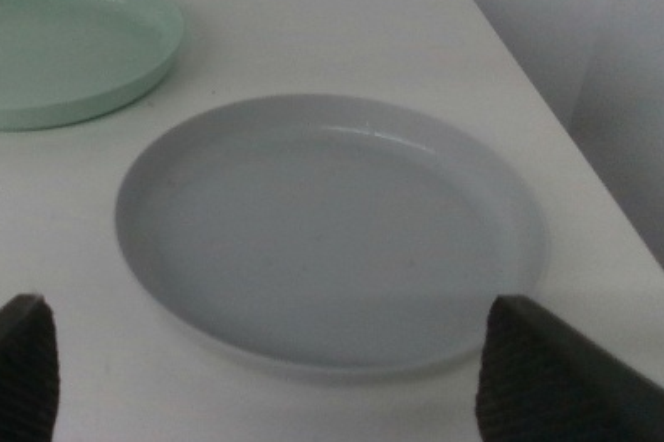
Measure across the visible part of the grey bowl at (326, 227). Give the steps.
True size ≈ 18.5 cm
Opposite edges: (121, 190), (538, 273)
Apparent size = √((538 - 121)² + (273 - 190)²) = 425 px
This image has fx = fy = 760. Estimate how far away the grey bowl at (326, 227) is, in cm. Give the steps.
Depth = focal length · true size / apparent size = 760 · 18.5 / 425 = 33.1 cm
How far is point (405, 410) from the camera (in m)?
0.269
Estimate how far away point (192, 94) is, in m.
0.449
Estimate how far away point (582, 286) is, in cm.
31.9
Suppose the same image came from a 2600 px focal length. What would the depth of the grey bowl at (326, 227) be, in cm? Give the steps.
Depth = focal length · true size / apparent size = 2600 · 18.5 / 425 = 113.2 cm
